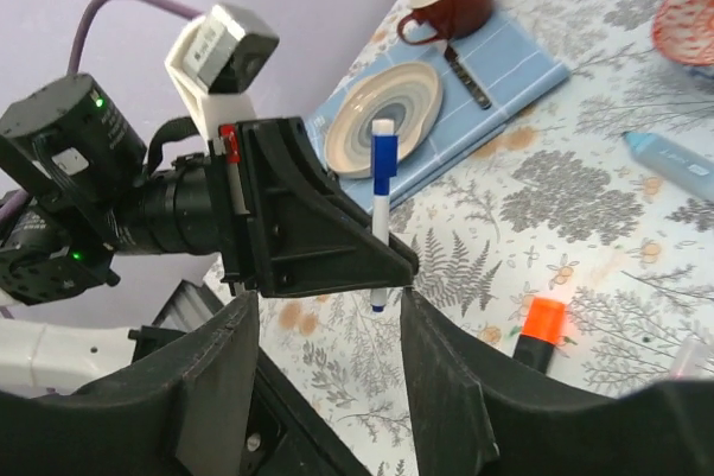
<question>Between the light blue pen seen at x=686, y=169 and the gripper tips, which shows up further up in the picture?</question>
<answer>the light blue pen seen at x=686, y=169</answer>
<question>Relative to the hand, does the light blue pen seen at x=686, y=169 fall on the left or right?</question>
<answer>right</answer>
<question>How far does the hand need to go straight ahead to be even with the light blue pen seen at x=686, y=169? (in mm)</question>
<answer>approx. 179 millimeters</answer>
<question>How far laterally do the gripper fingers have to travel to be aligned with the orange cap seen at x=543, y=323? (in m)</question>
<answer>right by 0.158 meters</answer>
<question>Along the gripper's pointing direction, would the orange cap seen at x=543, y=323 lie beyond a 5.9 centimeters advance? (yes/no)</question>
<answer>yes</answer>
